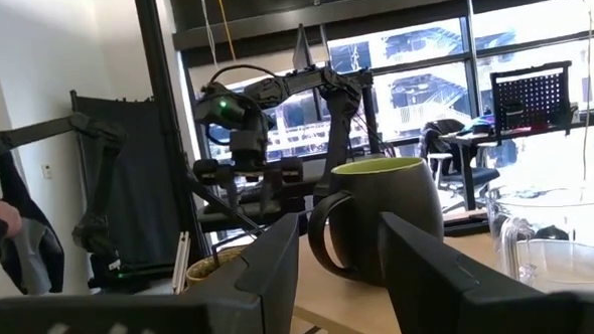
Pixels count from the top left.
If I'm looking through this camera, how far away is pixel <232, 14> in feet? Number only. 11.4
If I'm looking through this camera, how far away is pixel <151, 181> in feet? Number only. 10.4
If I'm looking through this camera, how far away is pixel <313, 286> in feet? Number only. 1.0
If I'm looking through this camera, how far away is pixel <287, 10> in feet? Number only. 11.2
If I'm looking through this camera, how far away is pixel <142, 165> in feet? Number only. 10.4
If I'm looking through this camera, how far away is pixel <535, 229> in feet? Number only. 0.6
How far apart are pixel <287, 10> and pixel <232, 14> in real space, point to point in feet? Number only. 1.9
